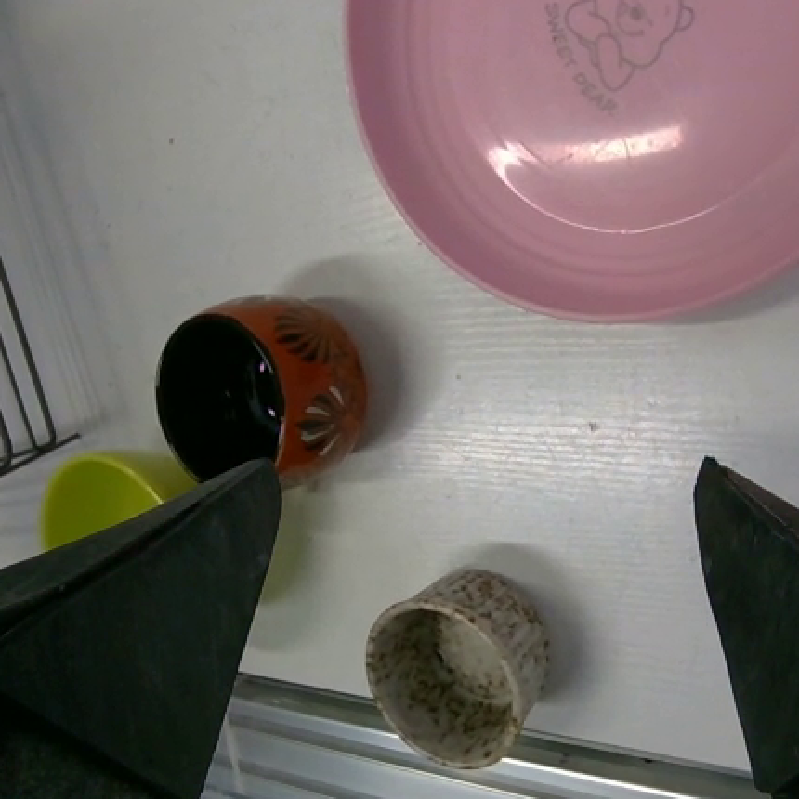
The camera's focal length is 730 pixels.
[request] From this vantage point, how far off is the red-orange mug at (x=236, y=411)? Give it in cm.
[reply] 32.7 cm
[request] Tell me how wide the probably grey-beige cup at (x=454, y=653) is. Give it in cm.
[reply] 7.7 cm
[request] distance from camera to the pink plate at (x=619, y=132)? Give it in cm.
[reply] 25.0 cm
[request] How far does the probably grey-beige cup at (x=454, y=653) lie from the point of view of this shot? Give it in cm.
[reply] 32.4 cm
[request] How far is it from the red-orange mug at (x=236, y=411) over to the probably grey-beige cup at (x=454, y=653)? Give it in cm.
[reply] 14.5 cm
